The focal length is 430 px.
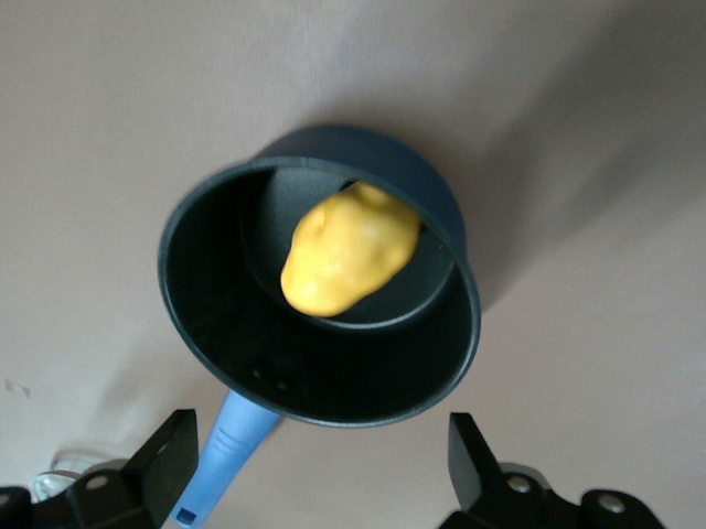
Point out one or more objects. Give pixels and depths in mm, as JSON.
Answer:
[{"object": "potato", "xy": [348, 251], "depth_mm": 226}]

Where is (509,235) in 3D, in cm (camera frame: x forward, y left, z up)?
(26.2, -9.4, 1.9)

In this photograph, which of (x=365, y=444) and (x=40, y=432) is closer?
(x=365, y=444)

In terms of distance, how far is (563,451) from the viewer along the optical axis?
35.2 centimetres

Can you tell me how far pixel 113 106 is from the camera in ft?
0.910

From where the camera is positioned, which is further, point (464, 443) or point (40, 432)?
point (40, 432)

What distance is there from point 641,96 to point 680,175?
0.161 feet

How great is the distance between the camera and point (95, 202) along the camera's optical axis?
32.2 centimetres

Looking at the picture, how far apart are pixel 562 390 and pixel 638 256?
0.397 ft

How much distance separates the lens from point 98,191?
316 millimetres

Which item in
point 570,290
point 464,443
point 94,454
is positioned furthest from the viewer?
point 94,454

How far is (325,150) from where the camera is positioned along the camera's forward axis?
19.7 cm

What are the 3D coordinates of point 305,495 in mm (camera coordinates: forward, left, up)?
(473, 57, -256)

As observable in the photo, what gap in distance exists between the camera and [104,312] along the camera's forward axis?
0.386 m

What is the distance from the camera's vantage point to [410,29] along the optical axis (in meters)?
0.216

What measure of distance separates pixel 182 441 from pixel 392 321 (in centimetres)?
19.4

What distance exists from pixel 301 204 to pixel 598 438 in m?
0.293

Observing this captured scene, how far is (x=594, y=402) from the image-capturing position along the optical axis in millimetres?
317
